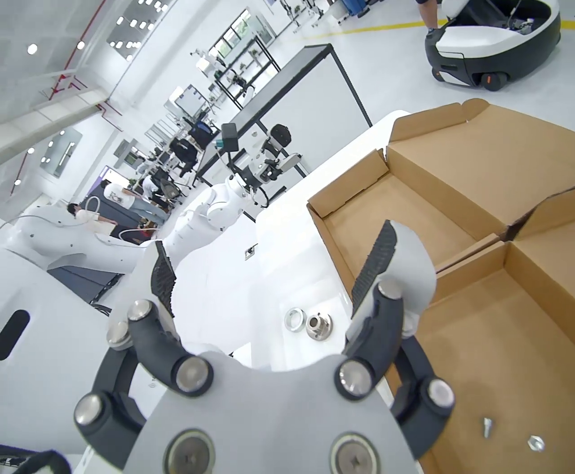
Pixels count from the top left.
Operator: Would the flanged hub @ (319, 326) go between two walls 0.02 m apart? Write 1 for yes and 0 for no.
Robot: 0
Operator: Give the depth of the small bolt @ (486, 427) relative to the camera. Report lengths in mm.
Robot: The small bolt @ (486, 427) sits about 203 mm away.
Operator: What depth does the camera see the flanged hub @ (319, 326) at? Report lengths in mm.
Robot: 397 mm, roughly.
